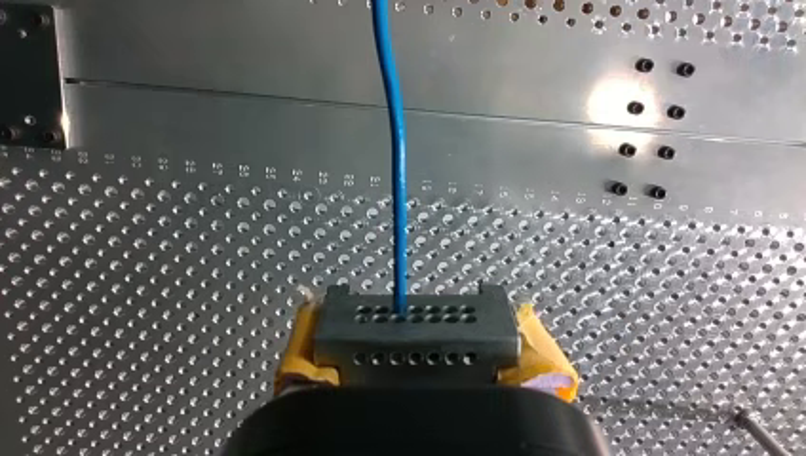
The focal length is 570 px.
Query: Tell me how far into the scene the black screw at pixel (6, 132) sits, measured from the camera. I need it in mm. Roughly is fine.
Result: about 419 mm
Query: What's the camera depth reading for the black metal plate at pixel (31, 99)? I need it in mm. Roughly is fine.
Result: about 415 mm
